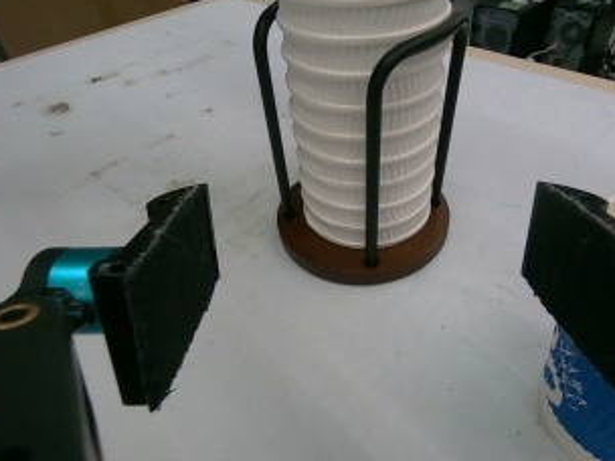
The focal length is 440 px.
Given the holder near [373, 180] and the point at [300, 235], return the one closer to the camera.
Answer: The holder near [373, 180]
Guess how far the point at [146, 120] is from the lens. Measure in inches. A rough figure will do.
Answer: 16 in
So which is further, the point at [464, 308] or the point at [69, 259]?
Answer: The point at [464, 308]
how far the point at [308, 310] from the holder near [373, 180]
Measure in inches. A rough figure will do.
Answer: 3 in
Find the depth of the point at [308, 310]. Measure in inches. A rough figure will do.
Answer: 9 in
